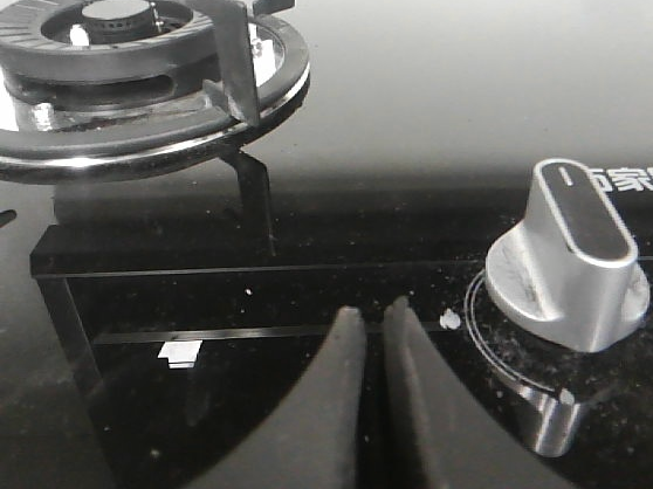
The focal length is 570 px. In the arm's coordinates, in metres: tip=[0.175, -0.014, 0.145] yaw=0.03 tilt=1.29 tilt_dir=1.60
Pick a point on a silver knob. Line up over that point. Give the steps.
Silver knob: pixel (570, 260)
Going straight down, the gripper lands at: (368, 450)
Offset right in the image ≈ 0.048 m
Offset up in the image ≈ 0.026 m
Image right, in the arm's axes = (cos(yaw), sin(yaw)) = (cos(0.03), sin(0.03)) = (1.000, 0.030)
Image up, in the arm's axes = (-sin(yaw), cos(yaw)) = (-0.030, 1.000)
Move = offset right × image right + offset up × image up = 0.048 × (1.000, 0.030) + 0.026 × (-0.030, 1.000) = (0.047, 0.027) m
Target = tip + move = (0.175, -0.014) + (0.047, 0.027) = (0.222, 0.013) m
Length of the move = √(0.047² + 0.027²) = 0.054 m
Lined up to begin with (within 0.02 m)? 0.054 ≥ 0.02, so no
